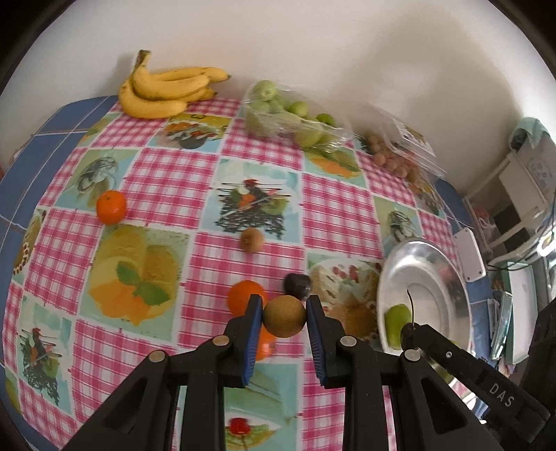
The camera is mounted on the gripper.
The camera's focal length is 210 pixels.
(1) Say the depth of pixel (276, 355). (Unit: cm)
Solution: 18.2 centimetres
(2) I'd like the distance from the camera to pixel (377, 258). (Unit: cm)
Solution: 26.9 centimetres
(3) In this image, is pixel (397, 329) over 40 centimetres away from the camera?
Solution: no
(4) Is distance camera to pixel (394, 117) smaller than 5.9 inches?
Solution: no
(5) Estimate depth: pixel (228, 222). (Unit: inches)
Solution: 9.1 inches
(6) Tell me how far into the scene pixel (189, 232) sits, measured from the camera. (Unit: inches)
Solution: 8.4 inches
